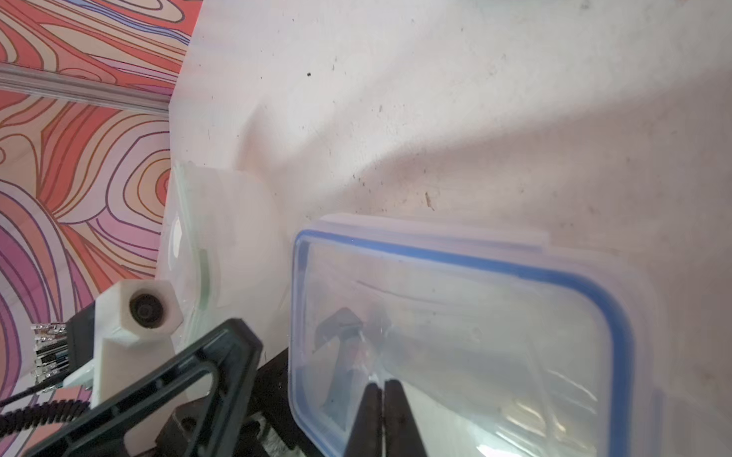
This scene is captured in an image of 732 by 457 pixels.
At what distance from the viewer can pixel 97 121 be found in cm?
72.4

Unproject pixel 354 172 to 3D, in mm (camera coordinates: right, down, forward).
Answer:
(-7, -34, 213)

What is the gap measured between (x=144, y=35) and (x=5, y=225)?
0.394 meters

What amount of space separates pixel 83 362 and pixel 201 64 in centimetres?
48.5

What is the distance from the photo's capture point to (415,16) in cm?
16.8

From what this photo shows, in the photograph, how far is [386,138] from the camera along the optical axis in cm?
18.9

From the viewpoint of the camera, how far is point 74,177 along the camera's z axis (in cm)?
68.4

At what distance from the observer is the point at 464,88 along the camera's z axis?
14.6cm

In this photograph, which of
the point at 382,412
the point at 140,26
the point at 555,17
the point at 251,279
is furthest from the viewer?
the point at 140,26

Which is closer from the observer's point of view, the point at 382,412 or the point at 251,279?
the point at 382,412

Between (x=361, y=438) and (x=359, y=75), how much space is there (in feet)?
0.618

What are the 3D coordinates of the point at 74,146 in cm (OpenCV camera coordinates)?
(-58.2, -15.5, 69.3)

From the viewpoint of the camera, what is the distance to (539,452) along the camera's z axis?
0.123 metres

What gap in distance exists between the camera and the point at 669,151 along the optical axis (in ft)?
0.301

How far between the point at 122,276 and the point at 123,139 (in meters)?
0.275

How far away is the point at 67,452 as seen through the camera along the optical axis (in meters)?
0.118

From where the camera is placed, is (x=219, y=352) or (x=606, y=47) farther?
(x=219, y=352)

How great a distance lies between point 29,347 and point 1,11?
51.3cm

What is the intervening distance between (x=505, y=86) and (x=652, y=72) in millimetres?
48

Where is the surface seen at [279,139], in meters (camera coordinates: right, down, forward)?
(-0.078, -0.076, 0.303)

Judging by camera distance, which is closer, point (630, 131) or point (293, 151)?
point (630, 131)

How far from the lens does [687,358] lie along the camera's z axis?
9.2 centimetres

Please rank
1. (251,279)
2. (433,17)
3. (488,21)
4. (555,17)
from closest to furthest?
(555,17), (488,21), (433,17), (251,279)
